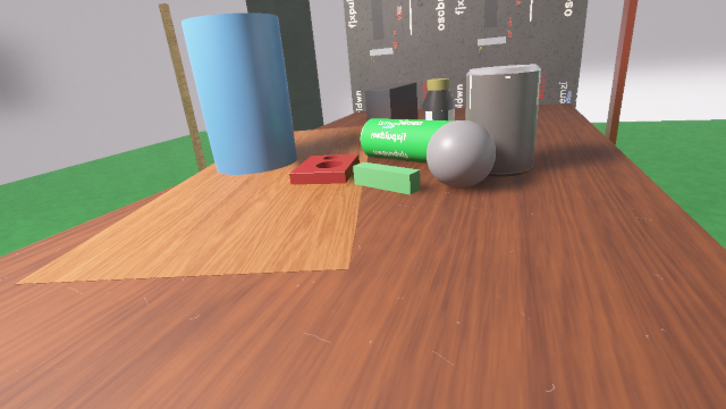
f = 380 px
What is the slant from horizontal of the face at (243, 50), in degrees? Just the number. 90
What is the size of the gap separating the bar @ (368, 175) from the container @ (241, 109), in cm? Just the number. 14.3
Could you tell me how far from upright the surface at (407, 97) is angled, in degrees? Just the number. 0
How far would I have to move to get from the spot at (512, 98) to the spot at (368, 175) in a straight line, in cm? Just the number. 16.3
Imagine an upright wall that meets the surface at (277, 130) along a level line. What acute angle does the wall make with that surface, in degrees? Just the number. 1
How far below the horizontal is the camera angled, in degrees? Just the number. 21
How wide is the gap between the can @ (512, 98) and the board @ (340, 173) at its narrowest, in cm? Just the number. 13.4
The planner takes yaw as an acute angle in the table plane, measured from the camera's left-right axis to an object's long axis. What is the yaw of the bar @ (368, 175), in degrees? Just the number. 41
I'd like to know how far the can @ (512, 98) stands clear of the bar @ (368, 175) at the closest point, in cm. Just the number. 7.5
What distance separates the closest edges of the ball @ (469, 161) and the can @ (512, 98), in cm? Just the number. 0.8
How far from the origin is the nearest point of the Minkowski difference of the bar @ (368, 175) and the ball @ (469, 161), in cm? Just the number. 0.9
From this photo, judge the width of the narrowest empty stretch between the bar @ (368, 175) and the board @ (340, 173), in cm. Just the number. 1.1
